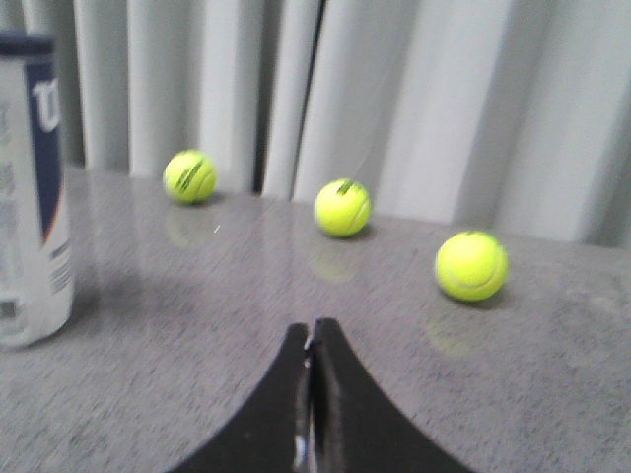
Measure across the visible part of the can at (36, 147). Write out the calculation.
Physical size ~ 21.4 cm
Edge pixels: (36, 35), (36, 339)
Size in pixels = 339 - 35 = 304 px
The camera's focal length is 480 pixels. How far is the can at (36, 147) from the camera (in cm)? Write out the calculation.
Depth = focal length * physical size / size in pixels = 480 * 21.4 / 304 = 33.8 cm
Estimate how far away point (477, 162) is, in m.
0.644
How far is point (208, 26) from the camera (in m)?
0.649
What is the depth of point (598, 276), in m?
0.555
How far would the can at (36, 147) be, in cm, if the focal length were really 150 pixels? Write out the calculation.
Depth = focal length * physical size / size in pixels = 150 * 21.4 / 304 = 10.6 cm
